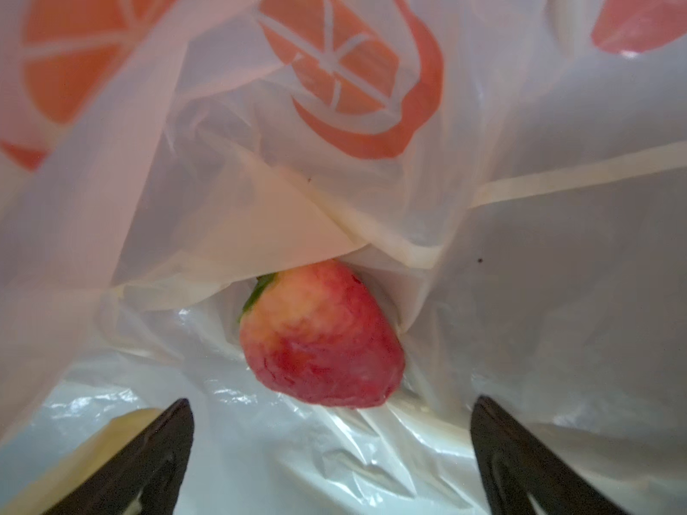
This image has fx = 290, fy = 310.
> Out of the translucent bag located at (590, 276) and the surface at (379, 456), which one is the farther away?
The surface at (379, 456).
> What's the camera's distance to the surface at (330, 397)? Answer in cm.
12.3cm.
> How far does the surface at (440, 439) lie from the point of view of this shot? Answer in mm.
137mm.
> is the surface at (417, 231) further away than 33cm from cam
No.
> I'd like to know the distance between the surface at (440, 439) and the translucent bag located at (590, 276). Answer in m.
0.091m.
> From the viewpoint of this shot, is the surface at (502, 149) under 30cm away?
Yes.
